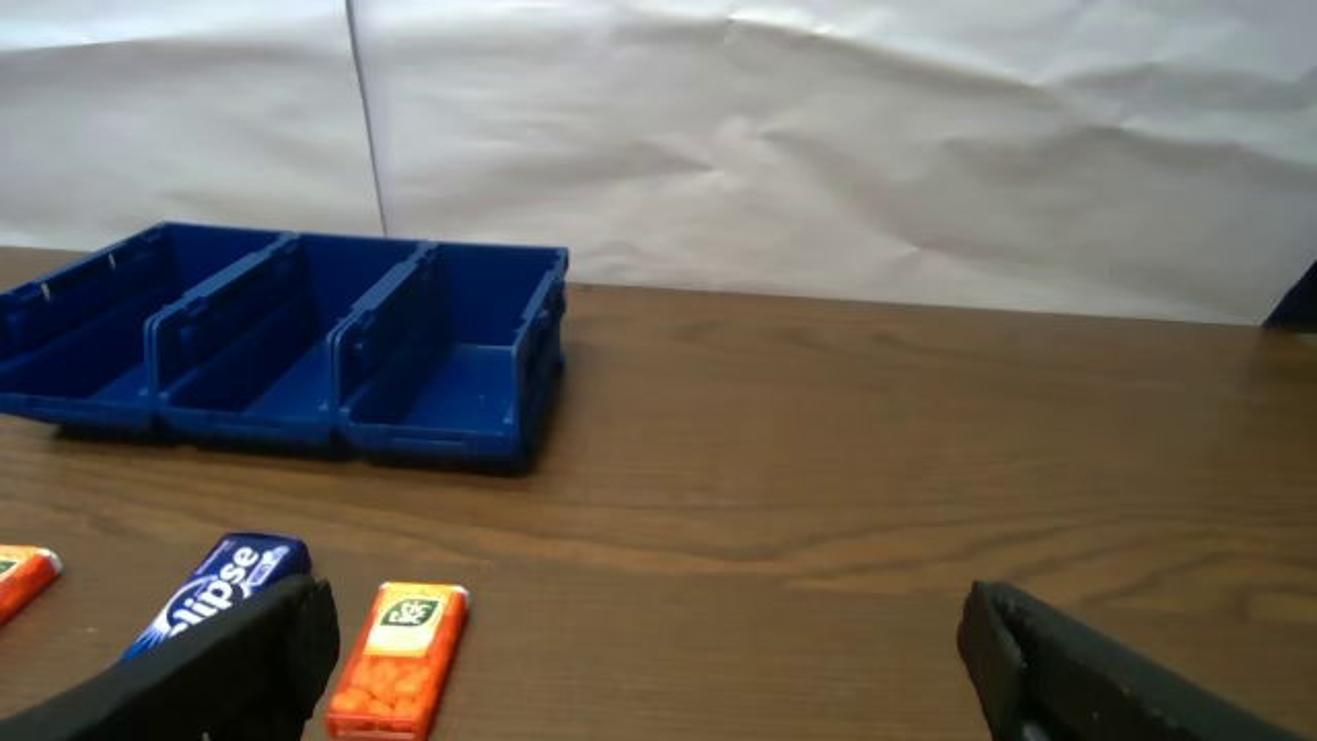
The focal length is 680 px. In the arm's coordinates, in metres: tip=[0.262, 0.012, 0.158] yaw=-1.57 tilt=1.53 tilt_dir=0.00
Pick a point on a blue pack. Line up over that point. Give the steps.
Blue pack: at (254, 558)
Going straight down, the gripper lands: below the image
Gap right in the image ≈ -0.169 m
Gap up in the image ≈ 0.134 m
Image right, in the arm's axes = (cos(yaw), sin(yaw)) = (cos(-1.57), sin(-1.57)) = (0.001, -1.000)
Image up, in the arm's axes = (-sin(yaw), cos(yaw)) = (1.000, 0.001)
Move = gap right × image right + gap up × image up = -0.169 × (0.001, -1.000) + 0.134 × (1.000, 0.001) = (0.134, 0.169) m
Goal = tip + move = (0.262, 0.012) + (0.134, 0.169) = (0.396, 0.181) m
Distance to move = √(0.134² + 0.169²) = 0.216 m
Lined up before moving (within 0.02 m)? 0.216 ≥ 0.02, so no
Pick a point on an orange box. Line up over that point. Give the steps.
Orange box: at (392, 682)
Going straight down, the gripper lands: below the image
Gap right in the image ≈ -0.095 m
Gap up in the image ≈ 0.086 m
Image right, in the arm's axes = (cos(yaw), sin(yaw)) = (cos(-1.57), sin(-1.57)) = (0.001, -1.000)
Image up, in the arm's axes = (-sin(yaw), cos(yaw)) = (1.000, 0.001)
Move = gap right × image right + gap up × image up = -0.095 × (0.001, -1.000) + 0.086 × (1.000, 0.001) = (0.086, 0.095) m
Goal = tip + move = (0.262, 0.012) + (0.086, 0.095) = (0.348, 0.107) m
Distance to move = √(0.086² + 0.095²) = 0.128 m
Lined up before moving (within 0.02 m)? 0.128 ≥ 0.02, so no
